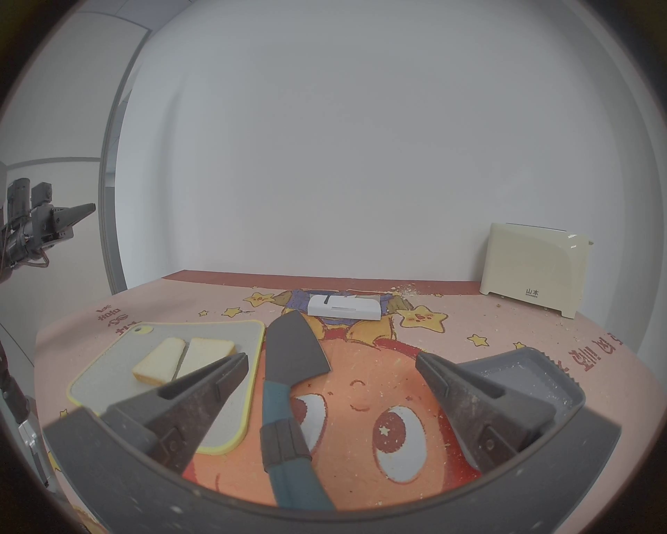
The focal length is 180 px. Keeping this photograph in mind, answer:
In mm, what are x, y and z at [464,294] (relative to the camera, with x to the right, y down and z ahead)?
(284, 59, 336)

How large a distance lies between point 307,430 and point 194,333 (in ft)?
0.724

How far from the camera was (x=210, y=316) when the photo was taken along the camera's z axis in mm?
278

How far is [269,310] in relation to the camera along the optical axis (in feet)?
1.005

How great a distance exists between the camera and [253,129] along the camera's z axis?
431 millimetres

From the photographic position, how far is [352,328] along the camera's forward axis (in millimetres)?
252

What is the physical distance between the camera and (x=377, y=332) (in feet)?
0.783

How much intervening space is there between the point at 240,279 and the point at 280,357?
1.226 feet

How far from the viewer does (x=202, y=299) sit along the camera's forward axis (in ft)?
1.127

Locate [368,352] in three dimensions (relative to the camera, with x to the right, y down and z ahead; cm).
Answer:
(4.1, 9.9, 19.8)

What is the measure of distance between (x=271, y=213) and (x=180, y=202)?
442 millimetres

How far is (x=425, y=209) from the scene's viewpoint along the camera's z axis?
0.399m

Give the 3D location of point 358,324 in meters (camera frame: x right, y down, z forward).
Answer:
(0.037, 0.084, 0.261)

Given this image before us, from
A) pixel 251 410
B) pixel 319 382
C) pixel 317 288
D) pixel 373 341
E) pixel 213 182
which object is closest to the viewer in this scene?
pixel 251 410

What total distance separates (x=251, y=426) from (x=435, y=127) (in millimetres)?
618

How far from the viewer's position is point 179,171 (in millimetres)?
521

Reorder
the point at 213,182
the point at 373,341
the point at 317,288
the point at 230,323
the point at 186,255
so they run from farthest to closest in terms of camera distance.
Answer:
the point at 186,255 → the point at 213,182 → the point at 317,288 → the point at 230,323 → the point at 373,341

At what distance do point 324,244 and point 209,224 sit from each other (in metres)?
0.422

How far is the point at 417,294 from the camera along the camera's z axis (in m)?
0.358

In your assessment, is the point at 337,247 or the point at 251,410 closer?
the point at 251,410

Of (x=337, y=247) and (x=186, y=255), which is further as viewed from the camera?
(x=186, y=255)

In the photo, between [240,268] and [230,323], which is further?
[240,268]

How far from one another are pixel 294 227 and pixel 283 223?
0.115 feet
